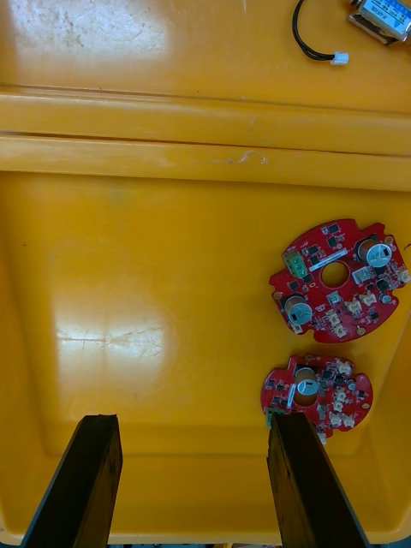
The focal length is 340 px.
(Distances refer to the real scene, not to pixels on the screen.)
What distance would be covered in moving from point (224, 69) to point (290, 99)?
0.138ft

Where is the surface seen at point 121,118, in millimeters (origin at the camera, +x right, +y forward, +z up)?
(-32, 140, 62)

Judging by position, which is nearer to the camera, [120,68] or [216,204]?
[120,68]

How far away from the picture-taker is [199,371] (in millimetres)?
278

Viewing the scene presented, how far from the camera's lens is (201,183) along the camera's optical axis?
215mm

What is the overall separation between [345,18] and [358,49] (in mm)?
17

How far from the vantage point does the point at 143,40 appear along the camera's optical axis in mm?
182

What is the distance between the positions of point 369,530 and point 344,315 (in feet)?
0.626

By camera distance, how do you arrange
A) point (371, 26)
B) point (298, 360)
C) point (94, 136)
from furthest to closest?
point (298, 360)
point (371, 26)
point (94, 136)

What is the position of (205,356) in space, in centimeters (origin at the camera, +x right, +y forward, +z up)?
(0.6, 27.2, -7.3)

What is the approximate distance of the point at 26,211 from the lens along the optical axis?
219mm

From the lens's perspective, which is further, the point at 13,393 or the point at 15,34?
the point at 13,393

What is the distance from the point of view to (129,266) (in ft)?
0.779

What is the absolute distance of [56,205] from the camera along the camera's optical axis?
0.716 ft

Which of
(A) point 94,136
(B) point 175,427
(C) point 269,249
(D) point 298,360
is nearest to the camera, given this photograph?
(A) point 94,136

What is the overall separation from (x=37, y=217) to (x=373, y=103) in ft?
0.727

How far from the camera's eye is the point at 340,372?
0.867 ft

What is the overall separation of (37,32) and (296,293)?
0.223 m

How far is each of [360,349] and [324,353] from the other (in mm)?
30

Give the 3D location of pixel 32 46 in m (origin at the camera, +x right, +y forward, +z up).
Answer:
(-0.091, 0.182, 0.120)

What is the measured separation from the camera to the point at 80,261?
235 millimetres

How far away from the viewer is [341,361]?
264mm

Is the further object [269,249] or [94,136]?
[269,249]
